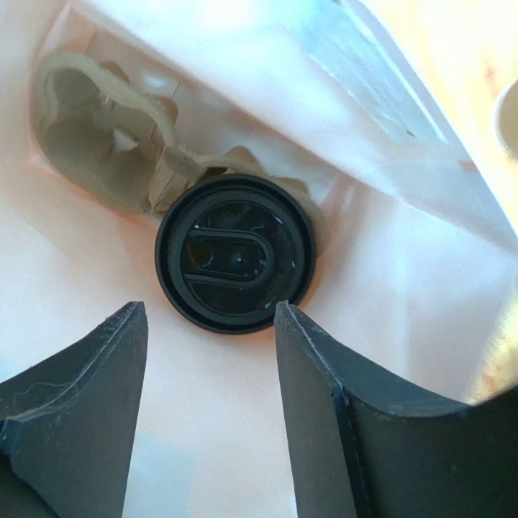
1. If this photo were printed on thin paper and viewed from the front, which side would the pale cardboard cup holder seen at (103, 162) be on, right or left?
left
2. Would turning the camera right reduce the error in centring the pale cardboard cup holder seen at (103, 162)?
no
